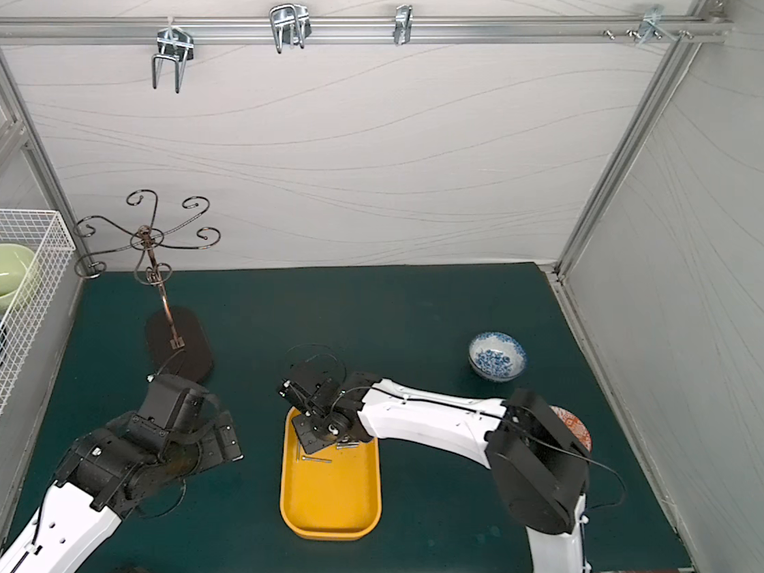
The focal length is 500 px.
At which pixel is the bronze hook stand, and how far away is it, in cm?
(179, 345), 107.2 cm
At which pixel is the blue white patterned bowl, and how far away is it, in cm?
(498, 357), 105.9 cm
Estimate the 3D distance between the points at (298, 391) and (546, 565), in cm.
37.7
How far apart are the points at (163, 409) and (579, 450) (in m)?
0.45
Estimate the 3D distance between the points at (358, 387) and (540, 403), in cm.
22.7
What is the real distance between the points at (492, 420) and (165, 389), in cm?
35.7
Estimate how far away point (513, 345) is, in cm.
103.9
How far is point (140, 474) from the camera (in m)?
0.49
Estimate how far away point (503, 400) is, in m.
0.54
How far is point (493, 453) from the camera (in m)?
0.49
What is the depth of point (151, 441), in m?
0.55
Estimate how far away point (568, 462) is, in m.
0.52
